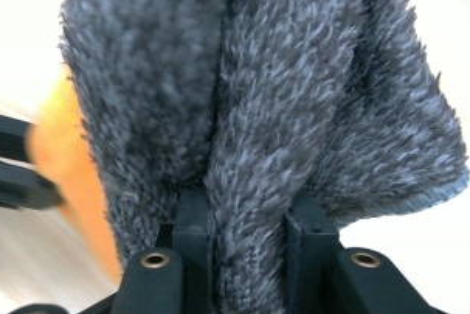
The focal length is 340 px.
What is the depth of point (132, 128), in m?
0.083
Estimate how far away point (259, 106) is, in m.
0.077
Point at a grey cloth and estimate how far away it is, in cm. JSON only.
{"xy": [256, 98], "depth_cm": 7.7}
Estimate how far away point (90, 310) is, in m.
0.068
